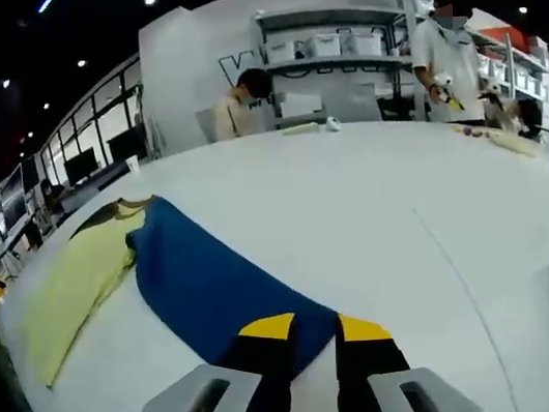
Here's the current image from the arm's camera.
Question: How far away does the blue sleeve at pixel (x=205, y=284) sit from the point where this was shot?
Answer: 20.1 cm

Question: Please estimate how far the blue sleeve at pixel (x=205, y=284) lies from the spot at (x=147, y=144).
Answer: 278.3 cm

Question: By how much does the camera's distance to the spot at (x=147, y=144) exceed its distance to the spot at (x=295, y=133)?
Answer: 150.7 cm

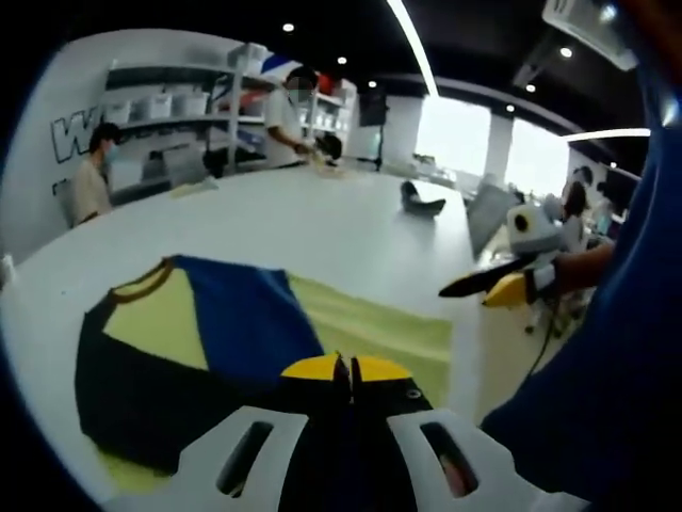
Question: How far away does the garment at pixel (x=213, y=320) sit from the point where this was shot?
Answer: 22.1 cm

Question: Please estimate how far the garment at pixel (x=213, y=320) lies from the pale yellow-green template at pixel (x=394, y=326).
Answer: 21.2 cm

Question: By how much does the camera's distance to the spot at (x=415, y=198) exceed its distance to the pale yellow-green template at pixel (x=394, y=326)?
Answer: 47.4 cm

